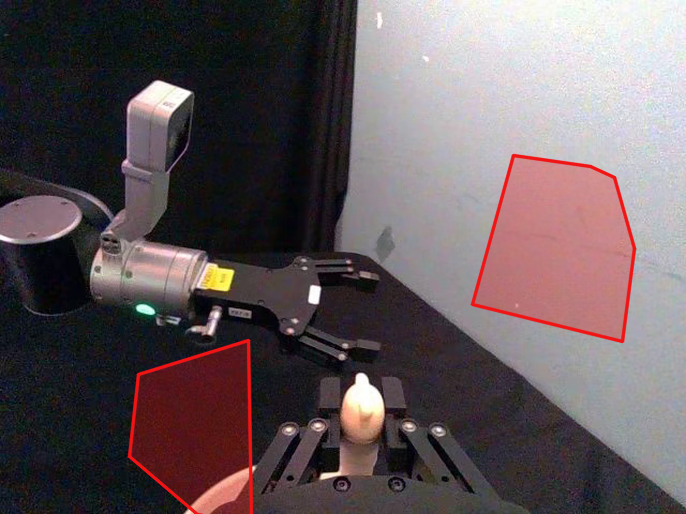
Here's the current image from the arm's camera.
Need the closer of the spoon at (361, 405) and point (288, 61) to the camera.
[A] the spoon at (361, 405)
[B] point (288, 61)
[A] the spoon at (361, 405)
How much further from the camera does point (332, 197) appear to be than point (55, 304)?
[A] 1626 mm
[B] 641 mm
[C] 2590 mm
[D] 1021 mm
[B] 641 mm
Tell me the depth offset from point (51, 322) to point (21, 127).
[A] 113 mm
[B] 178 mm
[B] 178 mm
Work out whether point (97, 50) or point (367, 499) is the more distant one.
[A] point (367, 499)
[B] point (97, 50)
[B] point (97, 50)
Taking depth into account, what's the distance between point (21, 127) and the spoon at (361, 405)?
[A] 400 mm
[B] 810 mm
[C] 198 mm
[B] 810 mm
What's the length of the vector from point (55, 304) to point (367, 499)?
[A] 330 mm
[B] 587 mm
[A] 330 mm
